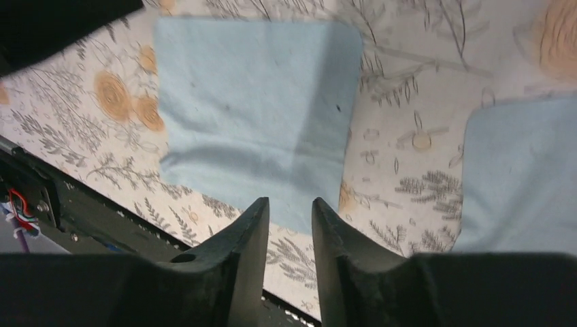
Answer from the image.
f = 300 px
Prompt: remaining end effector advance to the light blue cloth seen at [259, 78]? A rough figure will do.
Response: 71 millimetres in the pointing direction.

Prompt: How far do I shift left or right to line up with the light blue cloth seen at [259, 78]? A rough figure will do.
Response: It comes to 18 millimetres left.

